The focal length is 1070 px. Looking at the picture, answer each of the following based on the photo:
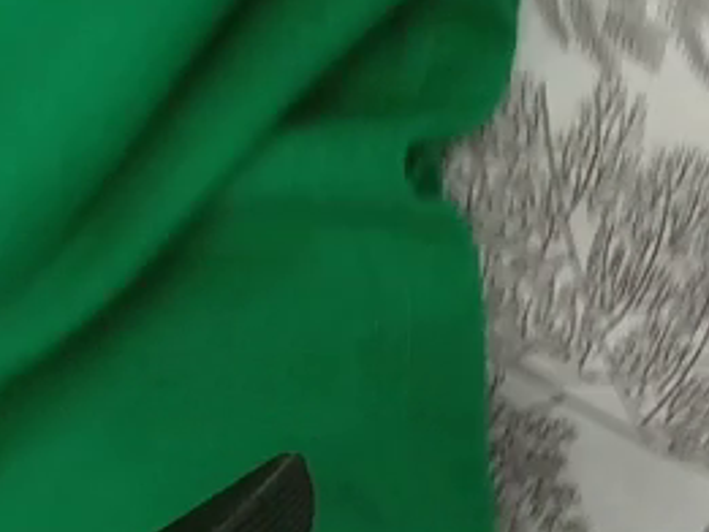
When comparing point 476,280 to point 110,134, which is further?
point 476,280

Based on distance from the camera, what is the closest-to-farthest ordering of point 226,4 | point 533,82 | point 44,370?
point 226,4 → point 533,82 → point 44,370

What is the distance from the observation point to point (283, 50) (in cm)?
16.3

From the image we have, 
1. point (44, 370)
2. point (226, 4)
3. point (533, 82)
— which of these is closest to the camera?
point (226, 4)

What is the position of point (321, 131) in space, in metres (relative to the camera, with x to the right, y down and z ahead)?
(-0.004, -0.021, 0.171)

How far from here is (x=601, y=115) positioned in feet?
0.576

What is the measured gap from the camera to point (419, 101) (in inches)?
6.89

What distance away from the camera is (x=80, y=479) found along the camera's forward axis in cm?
20.9

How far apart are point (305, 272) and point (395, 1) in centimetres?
5.0

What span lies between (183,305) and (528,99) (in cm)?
7.0

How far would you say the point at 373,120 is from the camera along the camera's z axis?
0.563 ft

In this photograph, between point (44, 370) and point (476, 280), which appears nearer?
point (476, 280)

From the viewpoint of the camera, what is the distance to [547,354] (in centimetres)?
18.7

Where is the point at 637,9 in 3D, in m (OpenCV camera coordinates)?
(0.046, -0.042, 0.170)

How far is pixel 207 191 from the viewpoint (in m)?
0.173

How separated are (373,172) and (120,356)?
0.204ft

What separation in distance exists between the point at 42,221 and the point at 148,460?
5.8 cm

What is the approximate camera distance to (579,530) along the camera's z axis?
194 mm

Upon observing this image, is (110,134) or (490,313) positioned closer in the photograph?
(110,134)

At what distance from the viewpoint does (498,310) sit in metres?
0.188

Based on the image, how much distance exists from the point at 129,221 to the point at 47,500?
69 mm

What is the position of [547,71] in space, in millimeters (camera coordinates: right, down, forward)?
(32, -32, 176)

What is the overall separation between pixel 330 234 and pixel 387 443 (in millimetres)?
40
